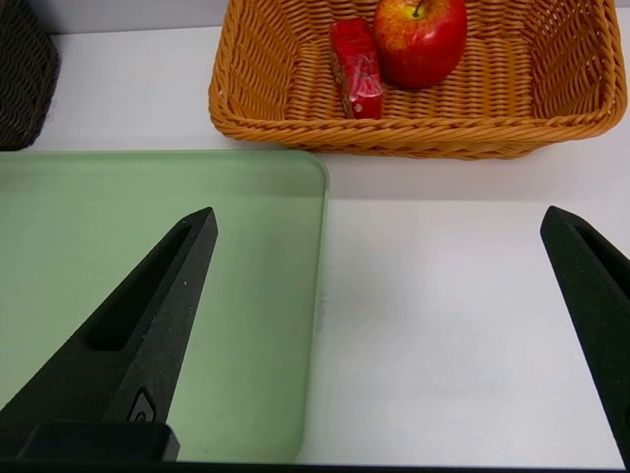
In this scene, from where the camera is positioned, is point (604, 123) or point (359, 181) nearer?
point (604, 123)

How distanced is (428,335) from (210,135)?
0.28 metres

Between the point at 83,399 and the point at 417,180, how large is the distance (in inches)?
13.47

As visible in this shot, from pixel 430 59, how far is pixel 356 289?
0.638 feet

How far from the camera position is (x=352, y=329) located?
335mm

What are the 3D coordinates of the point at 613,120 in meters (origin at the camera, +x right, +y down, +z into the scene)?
(0.195, -0.075, 0.266)

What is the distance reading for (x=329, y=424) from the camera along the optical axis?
1.023 feet

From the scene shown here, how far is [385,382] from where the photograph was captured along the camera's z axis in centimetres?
31.6

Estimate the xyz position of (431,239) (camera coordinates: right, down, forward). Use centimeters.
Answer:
(9.8, 0.3, 35.4)

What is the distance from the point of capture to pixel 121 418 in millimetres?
72

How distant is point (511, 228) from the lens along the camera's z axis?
1.141 feet

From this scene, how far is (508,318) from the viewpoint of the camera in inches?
12.64

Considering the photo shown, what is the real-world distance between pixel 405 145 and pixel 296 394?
21.8 centimetres

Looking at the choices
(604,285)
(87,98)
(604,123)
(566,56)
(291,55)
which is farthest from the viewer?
(87,98)

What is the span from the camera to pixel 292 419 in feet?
1.04

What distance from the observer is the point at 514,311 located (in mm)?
323

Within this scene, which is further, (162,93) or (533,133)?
(162,93)

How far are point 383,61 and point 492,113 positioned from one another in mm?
107

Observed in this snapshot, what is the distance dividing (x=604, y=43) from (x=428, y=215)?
17.4 cm

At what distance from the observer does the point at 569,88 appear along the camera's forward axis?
31.8 centimetres

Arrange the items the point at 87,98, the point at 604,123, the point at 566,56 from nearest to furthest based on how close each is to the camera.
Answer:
the point at 604,123 < the point at 566,56 < the point at 87,98

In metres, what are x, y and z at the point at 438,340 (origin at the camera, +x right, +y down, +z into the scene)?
(0.095, 0.080, 0.322)
